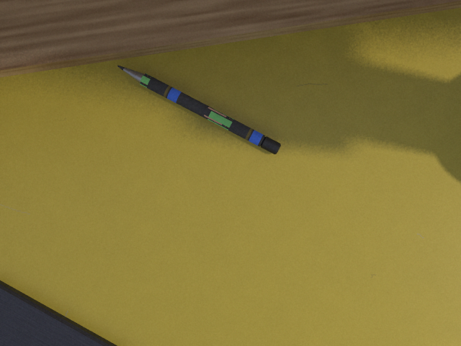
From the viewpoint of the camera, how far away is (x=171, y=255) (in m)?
0.429

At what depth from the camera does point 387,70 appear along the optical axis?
0.439m

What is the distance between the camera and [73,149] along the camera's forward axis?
17.08 inches

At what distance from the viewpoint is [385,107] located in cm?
43.7

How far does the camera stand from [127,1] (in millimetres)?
423

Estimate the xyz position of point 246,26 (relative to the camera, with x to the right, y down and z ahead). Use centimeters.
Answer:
(1.1, -10.0, 42.3)

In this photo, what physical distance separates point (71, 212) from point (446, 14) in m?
0.300

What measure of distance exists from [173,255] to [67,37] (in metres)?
0.165

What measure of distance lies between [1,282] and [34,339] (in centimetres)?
4.4

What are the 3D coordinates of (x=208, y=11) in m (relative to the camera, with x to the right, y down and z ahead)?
(-0.015, -0.111, 0.423)

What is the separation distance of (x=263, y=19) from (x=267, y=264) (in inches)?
6.62

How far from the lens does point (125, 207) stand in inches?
16.97

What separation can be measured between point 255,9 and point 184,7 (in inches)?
1.92

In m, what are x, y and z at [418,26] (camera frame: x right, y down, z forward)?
(0.134, -0.104, 0.441)

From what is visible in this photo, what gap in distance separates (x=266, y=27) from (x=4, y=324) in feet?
0.873

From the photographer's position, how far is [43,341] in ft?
1.354

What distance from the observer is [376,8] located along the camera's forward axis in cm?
42.4

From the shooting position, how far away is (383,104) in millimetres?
437
